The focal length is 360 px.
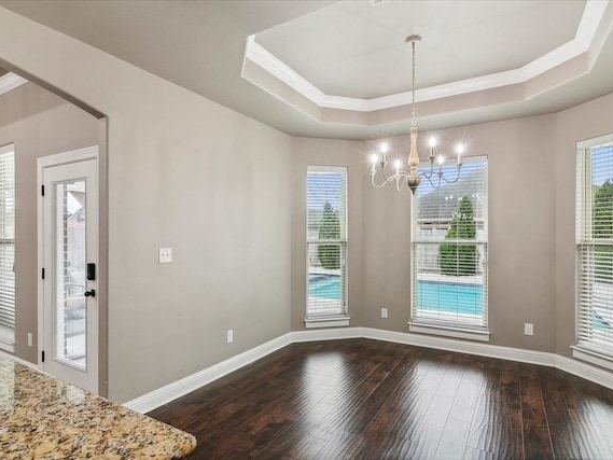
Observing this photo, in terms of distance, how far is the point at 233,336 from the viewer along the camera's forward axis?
3710 millimetres

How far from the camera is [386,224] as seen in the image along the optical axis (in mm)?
4725

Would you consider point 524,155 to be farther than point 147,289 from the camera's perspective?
Yes

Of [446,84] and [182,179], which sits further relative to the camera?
[446,84]

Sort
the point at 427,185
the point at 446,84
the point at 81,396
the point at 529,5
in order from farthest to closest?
the point at 427,185
the point at 446,84
the point at 529,5
the point at 81,396

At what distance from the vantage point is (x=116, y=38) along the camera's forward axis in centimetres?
237

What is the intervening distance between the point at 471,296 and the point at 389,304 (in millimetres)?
1004

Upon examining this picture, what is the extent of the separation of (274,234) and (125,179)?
2.00 meters

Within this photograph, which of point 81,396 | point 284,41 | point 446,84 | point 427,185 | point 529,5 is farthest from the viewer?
point 427,185

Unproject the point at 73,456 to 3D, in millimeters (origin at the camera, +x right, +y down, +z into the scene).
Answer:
(-473, 460, 723)

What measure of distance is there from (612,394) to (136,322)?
404cm

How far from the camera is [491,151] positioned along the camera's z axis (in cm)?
411

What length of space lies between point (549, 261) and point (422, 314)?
1.53m

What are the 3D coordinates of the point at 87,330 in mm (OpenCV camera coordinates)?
(-1776, 813, 2887)

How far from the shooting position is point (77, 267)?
3.12m

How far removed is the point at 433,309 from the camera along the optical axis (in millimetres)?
4459

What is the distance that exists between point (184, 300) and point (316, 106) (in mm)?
2521

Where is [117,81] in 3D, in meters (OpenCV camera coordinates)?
(-1.40, -1.11, 2.64)

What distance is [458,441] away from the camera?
2399 mm

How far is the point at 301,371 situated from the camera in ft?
12.0

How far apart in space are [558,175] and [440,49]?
1934 mm

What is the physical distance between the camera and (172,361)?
305 cm
